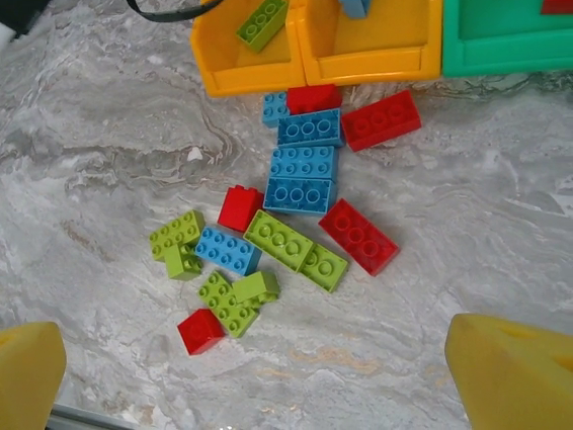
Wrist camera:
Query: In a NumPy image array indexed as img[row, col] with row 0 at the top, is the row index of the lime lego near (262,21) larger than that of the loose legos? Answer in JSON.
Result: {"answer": "no"}
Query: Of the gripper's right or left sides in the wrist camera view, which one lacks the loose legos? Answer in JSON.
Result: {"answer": "left"}
